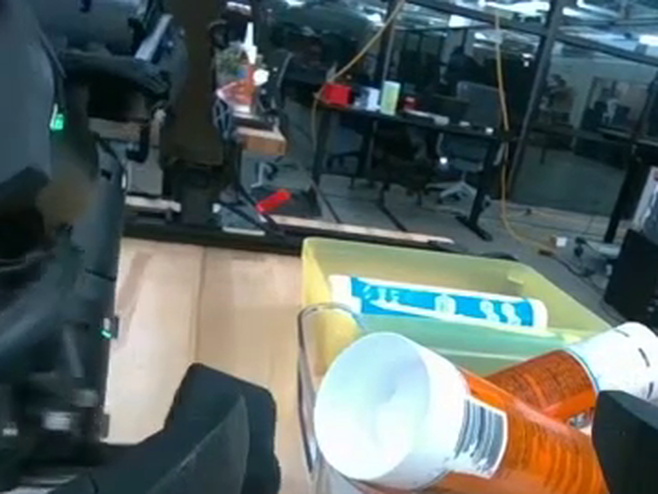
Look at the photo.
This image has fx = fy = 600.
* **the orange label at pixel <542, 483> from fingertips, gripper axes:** 5.1 cm right, 8.2 cm down and 9.4 cm forward
